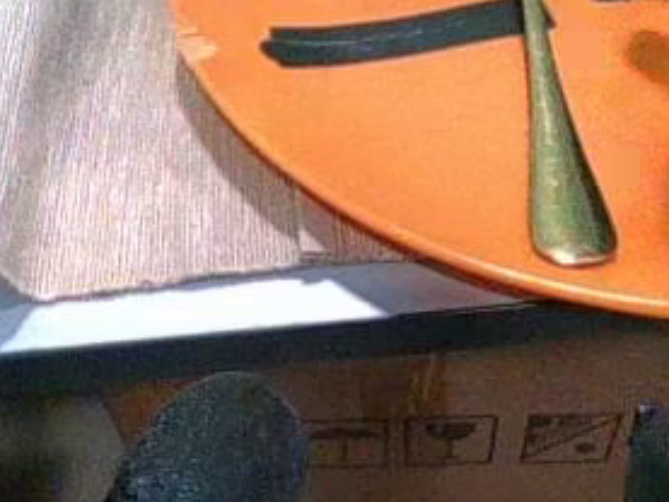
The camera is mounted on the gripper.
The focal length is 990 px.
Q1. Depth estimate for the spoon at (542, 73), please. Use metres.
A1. Its depth is about 0.253 metres.

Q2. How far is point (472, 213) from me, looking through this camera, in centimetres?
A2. Roughly 22.3 centimetres.

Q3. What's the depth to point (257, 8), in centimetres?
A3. I'd say 27.4 centimetres.

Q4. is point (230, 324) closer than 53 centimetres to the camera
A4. yes

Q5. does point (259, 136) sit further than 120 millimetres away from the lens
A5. yes

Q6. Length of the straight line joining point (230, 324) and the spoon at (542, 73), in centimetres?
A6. Close to 10.3 centimetres.

